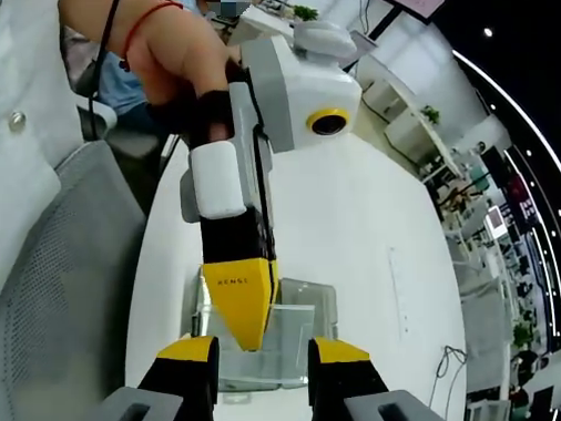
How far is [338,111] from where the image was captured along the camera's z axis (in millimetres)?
129

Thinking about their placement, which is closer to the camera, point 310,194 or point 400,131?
point 310,194

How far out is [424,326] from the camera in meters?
0.53

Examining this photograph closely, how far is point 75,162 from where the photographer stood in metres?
0.15

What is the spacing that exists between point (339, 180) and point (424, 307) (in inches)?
18.04

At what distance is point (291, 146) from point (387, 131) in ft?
13.53

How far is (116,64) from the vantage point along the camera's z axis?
56.5 cm

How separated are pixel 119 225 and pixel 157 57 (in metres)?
0.21

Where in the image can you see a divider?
[292,335]

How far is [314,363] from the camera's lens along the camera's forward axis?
81mm

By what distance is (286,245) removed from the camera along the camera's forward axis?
0.41 m

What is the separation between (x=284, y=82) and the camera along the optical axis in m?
0.11

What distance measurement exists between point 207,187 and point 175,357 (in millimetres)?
71

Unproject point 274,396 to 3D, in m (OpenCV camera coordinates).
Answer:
(-0.004, 0.265, 0.260)

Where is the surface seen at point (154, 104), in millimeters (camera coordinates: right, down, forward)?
(-81, -73, 129)

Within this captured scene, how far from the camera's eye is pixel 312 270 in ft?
1.36

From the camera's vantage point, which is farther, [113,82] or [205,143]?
[113,82]

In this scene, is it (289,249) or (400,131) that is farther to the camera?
(400,131)
